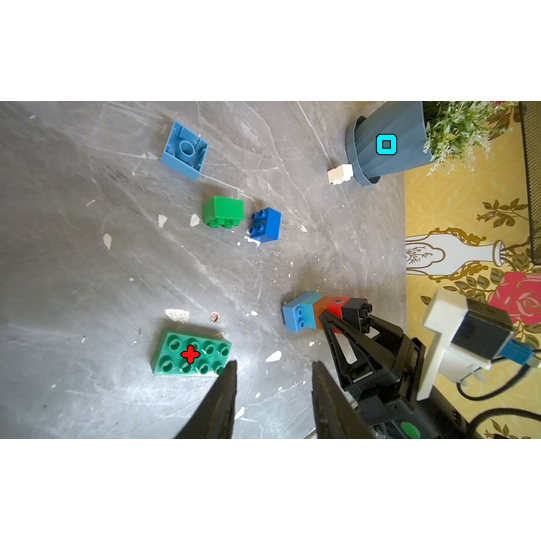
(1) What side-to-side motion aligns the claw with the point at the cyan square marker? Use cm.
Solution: right by 21.0
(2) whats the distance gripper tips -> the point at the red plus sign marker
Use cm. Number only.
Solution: 10.7
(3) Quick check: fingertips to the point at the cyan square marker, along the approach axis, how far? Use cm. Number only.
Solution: 33.8
